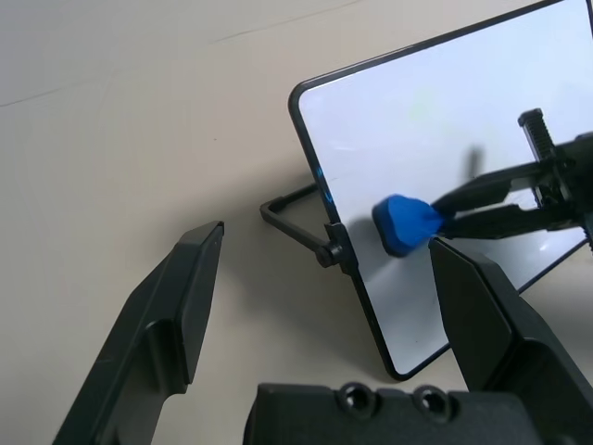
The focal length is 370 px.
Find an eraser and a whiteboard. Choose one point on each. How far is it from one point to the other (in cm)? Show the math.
Eraser: at (407, 223), depth ~ 23.1 cm
Whiteboard: at (435, 130), depth ~ 24.4 cm
Difference across the image ~ 6.7 cm
Depth difference = 24.4 - 23.1 = 1.3 cm
Total distance = sqrt(difference across the image**2 + depth difference**2) = sqrt(6.7**2 + 1.3**2) = 6.8 cm
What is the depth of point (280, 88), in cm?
39.7
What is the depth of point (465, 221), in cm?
24.2
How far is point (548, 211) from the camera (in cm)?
22.0
